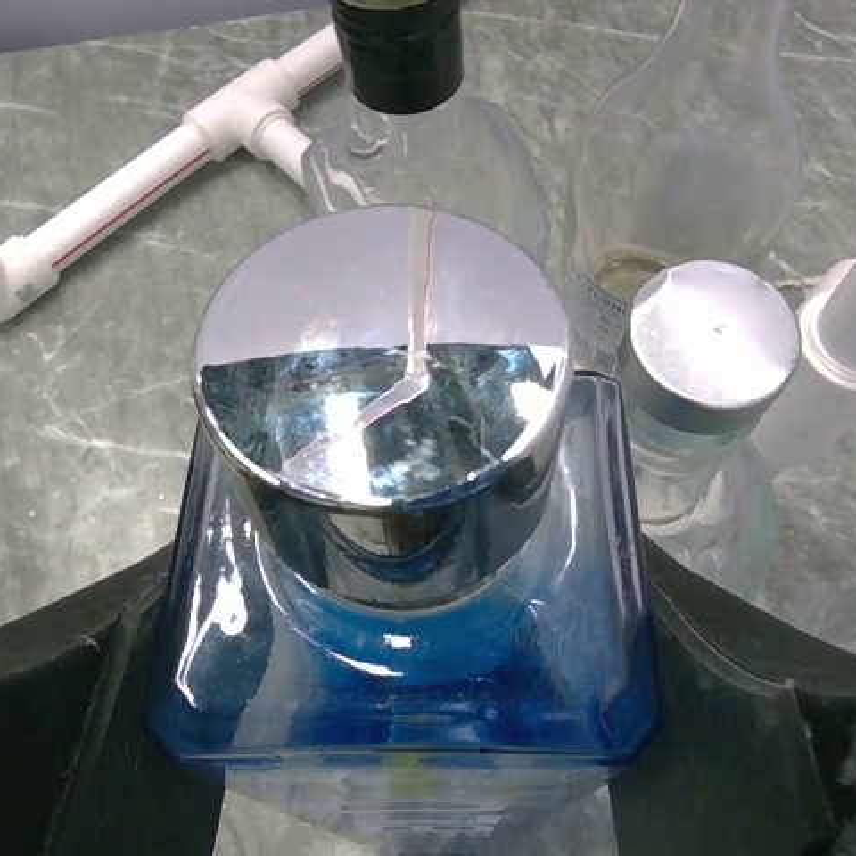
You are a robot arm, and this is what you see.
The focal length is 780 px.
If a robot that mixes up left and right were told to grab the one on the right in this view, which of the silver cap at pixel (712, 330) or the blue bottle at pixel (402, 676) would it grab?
the blue bottle
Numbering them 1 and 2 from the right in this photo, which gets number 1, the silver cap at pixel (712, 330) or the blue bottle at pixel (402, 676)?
the silver cap
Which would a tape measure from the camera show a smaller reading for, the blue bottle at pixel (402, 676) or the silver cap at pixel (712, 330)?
the blue bottle
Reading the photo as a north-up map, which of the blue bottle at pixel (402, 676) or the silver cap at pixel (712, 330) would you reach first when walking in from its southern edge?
the blue bottle
